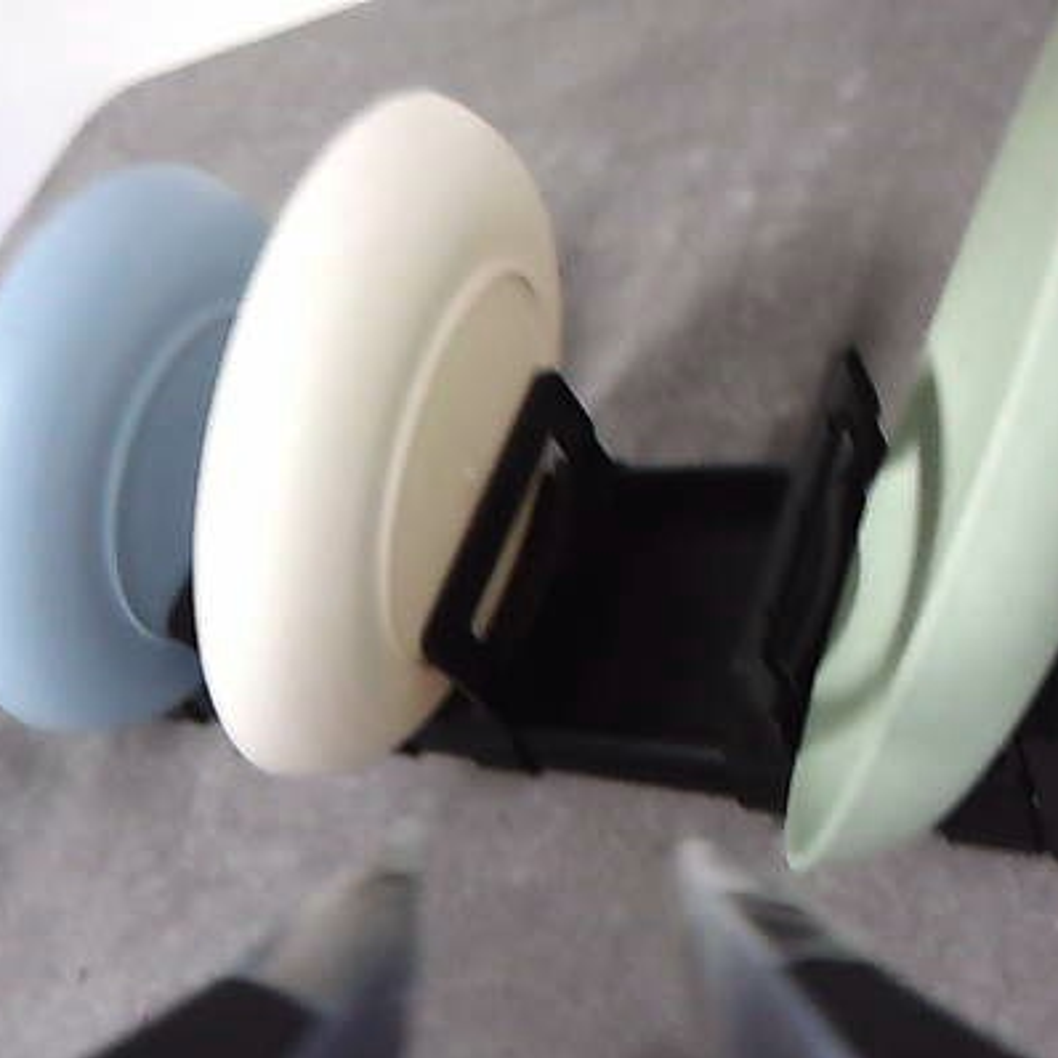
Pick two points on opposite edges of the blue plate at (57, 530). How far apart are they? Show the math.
Actual span ~ 18.5 cm
Edges: (45, 729), (126, 171)
Span in pixels = sqrt((126 - 45)**2 + (729 - 171)**2) = 564 px
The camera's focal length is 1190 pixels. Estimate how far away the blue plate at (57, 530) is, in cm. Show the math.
Distance = focal length * actual span / span in pixels = 1190 * 18.5 / 564 = 39.0 cm
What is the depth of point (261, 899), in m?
0.427
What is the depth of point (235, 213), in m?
0.406
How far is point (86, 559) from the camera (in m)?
0.375
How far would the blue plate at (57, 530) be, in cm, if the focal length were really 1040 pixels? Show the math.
Distance = focal length * actual span / span in pixels = 1040 * 18.5 / 564 = 34.1 cm
